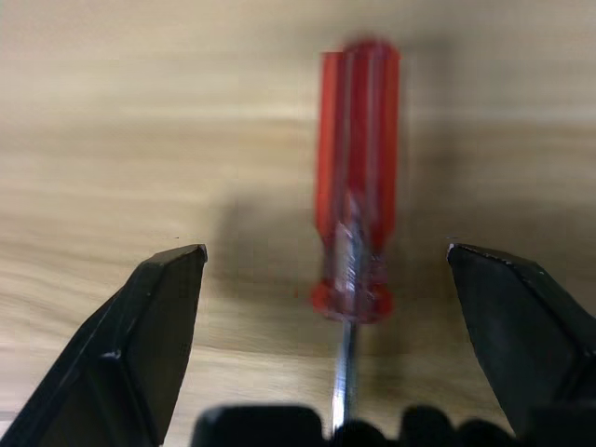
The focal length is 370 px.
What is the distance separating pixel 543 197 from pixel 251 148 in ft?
0.291

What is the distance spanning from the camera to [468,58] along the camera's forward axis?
11.2cm

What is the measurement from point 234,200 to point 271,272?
2.7cm

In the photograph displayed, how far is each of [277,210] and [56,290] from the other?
0.281 feet

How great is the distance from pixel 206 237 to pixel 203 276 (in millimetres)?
12

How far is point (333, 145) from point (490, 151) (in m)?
0.047

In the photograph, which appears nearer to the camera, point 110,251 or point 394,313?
point 394,313

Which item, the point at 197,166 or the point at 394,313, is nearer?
the point at 394,313

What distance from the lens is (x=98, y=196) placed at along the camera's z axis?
133mm

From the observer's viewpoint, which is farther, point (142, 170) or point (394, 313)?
point (142, 170)

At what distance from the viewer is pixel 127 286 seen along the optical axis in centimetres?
7.2

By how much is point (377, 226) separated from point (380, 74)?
4.1 centimetres

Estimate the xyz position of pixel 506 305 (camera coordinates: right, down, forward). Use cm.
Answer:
(4.3, 1.7, 7.6)

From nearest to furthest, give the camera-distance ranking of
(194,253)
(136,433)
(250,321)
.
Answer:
(136,433), (194,253), (250,321)

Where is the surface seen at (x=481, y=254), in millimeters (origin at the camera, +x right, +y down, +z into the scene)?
(43, 7, 85)

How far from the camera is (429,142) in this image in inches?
4.34

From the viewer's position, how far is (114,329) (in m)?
0.063

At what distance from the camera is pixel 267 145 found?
4.81 inches

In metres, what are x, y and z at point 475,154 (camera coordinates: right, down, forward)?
(0.052, -0.021, 0.107)

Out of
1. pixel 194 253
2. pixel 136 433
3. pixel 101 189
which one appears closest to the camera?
pixel 136 433

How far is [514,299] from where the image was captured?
2.88 inches

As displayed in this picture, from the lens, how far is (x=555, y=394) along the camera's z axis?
6.4 centimetres

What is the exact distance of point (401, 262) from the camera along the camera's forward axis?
107 millimetres
